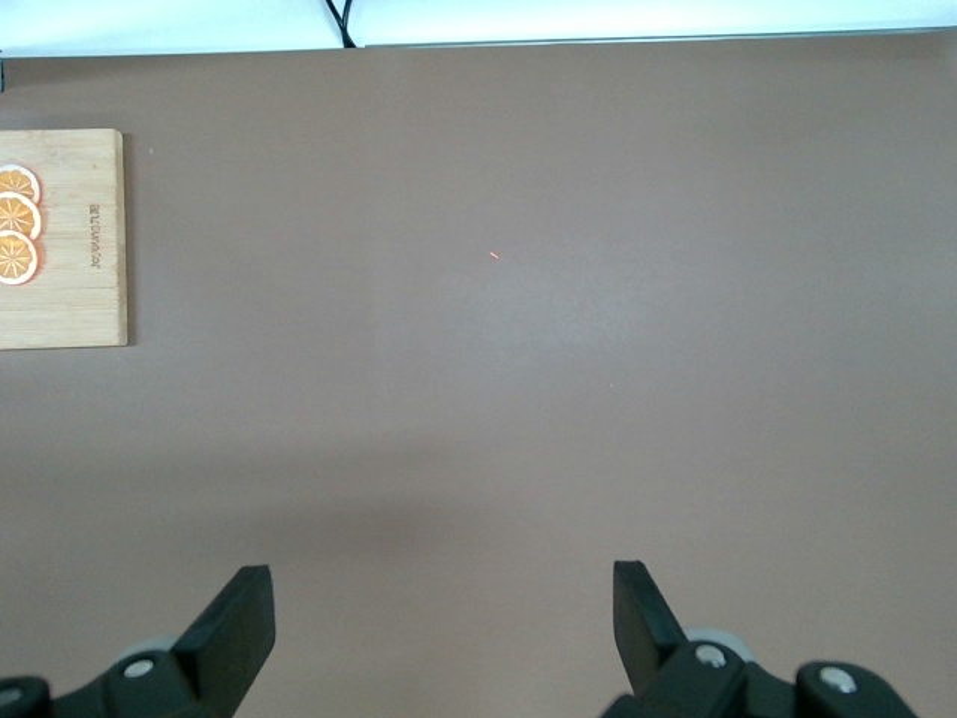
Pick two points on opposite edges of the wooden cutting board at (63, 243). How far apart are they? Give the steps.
Actual size ≈ 23.7 cm
Opposite edges: (63, 130), (63, 346)
Apparent size = 346 - 130 = 216 px
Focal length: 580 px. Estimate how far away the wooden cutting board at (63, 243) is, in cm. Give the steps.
Distance from the camera = focal length · actual size / apparent size = 580 · 23.7 / 216 = 63.6 cm
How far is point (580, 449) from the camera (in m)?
0.65
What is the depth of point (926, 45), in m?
0.65
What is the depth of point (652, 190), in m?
0.65
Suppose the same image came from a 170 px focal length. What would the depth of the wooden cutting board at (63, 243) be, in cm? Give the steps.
Distance from the camera = focal length · actual size / apparent size = 170 · 23.7 / 216 = 18.7 cm
